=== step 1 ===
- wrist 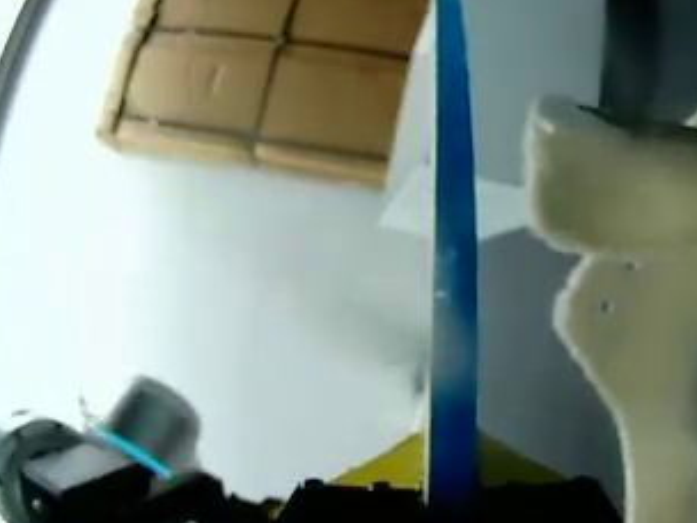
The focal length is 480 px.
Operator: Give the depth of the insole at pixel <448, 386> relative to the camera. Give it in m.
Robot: 0.08 m
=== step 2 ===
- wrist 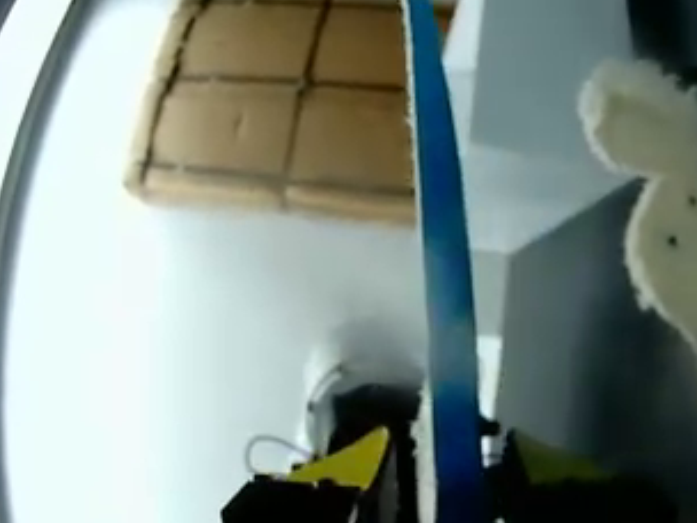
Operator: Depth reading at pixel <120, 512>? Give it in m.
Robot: 1.49 m
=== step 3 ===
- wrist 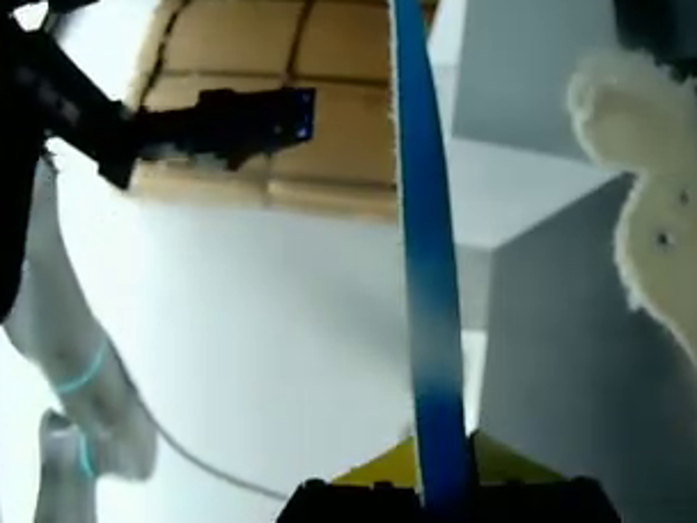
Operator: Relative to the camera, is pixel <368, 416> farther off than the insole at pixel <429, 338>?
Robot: Yes
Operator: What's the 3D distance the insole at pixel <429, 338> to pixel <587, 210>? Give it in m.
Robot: 0.37 m
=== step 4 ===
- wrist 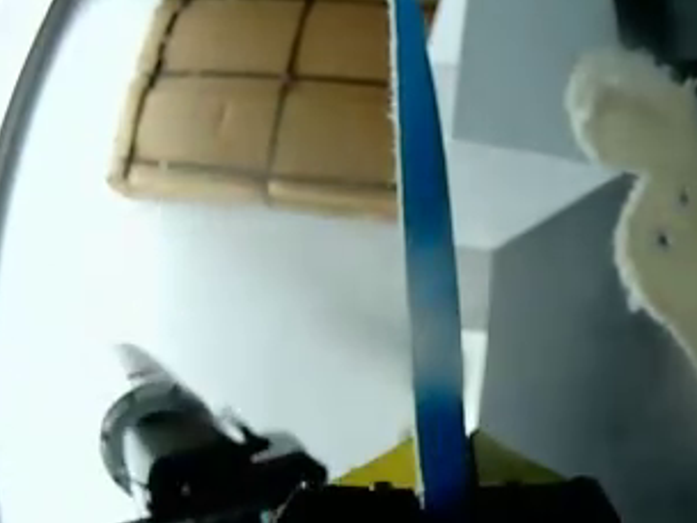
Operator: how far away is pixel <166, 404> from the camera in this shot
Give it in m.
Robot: 0.31 m
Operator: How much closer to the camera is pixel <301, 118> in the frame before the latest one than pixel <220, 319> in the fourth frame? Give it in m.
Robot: 1.39 m
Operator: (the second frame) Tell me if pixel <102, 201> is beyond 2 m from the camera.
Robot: No
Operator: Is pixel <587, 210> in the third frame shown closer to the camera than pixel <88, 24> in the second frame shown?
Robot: Yes
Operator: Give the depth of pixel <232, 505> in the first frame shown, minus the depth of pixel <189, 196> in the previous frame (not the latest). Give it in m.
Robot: -1.30 m
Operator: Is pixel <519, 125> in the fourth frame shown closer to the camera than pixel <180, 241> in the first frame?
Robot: Yes
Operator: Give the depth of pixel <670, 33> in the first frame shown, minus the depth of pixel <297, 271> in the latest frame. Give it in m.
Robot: -1.31 m
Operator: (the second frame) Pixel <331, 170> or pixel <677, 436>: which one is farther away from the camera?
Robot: Pixel <331, 170>
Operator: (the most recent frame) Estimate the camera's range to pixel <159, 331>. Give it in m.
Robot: 1.56 m
